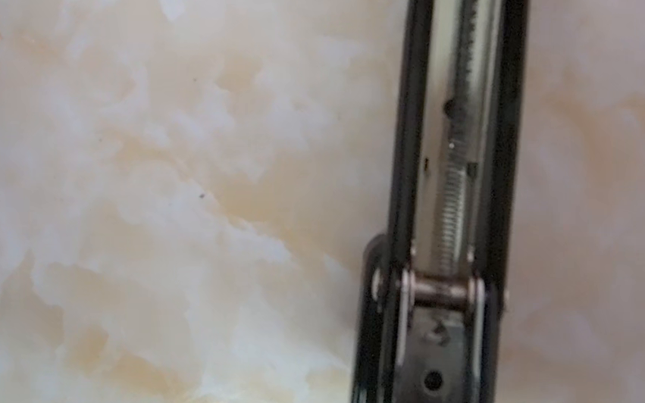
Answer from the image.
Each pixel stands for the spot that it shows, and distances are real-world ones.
Query: how far is it the spot at (26, 346) to the spot at (634, 39)
Answer in a sentence.
Result: Taking depth into account, the spot at (26, 346) and the spot at (634, 39) are 17.1 centimetres apart.
Query: In this image, is the spot at (92, 320) over 7 centimetres away from the camera? Return a boolean.
Result: True
Query: what's the real distance the spot at (438, 299) to the spot at (280, 37)
Answer in a sentence.
Result: The spot at (438, 299) and the spot at (280, 37) sit about 7.1 centimetres from each other.
Query: Need the closer of the spot at (616, 48) and the spot at (26, 346) to the camera. Answer in a sentence.
Result: Between the spot at (616, 48) and the spot at (26, 346), the one closer to the camera is the spot at (616, 48).
Query: Compute the norm of the vector from the spot at (616, 48) to the spot at (92, 320). Answer in a sentence.
Result: A straight line from the spot at (616, 48) to the spot at (92, 320) would be 14.6 centimetres long.
Query: 4 centimetres: is the spot at (438, 299) farther than that from the camera? Return a boolean.
Result: True
